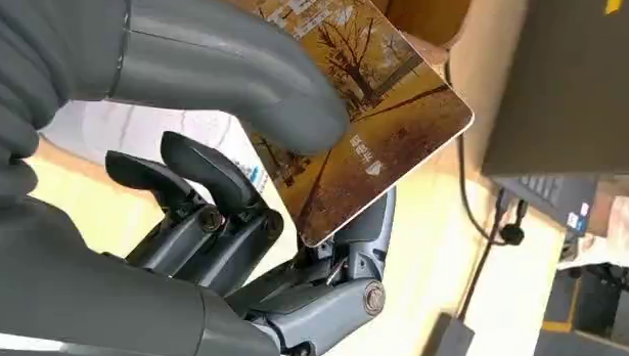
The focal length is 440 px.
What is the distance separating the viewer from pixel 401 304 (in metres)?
0.400

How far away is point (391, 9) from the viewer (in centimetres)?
26.6

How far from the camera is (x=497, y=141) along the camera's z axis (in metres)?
0.440

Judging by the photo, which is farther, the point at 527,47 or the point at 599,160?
the point at 527,47

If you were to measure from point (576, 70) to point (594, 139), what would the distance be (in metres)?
0.078

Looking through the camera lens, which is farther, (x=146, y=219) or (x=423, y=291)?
(x=423, y=291)

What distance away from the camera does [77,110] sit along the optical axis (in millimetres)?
233

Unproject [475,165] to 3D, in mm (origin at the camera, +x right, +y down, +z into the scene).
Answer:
(166, -13, 448)

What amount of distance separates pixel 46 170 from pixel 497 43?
411mm

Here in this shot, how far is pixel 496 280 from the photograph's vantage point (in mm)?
492

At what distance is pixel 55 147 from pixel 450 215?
33.8 cm

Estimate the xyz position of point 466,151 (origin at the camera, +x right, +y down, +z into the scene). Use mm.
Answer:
(153, -26, 438)

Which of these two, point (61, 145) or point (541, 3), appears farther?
point (541, 3)

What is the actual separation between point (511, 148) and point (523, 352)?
29.1 cm

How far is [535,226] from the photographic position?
1.747 feet

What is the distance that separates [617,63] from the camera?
1.095 feet

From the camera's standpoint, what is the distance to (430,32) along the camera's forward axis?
0.229m
